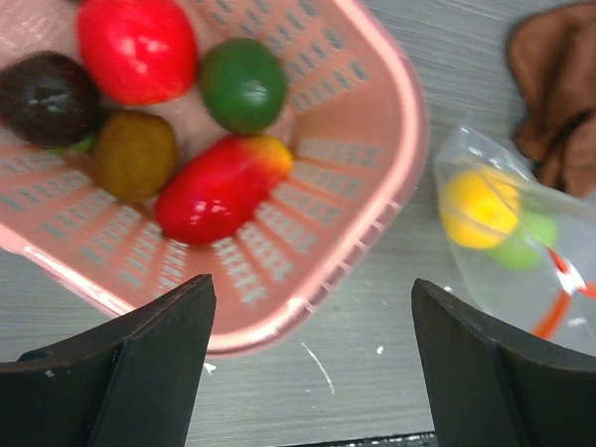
the green fruit seen at [241, 76] lateral displacement relative to the gripper: Left 4.9 centimeters
gripper approach offset of the brown cloth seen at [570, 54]: 32.6 centimeters
the red fruit seen at [137, 44] side-to-side offset relative to the gripper: Left 11.3 centimeters
Euclidean distance to the pink basket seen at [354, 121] from fingertips: 13.7 centimeters
camera depth of the red fruit seen at [137, 44]: 24.3 centimeters
forward reach from fingertips to the green fruit seen at [241, 76]: 16.5 centimeters
side offset from the gripper to the brown cloth: Right 26.5 centimeters
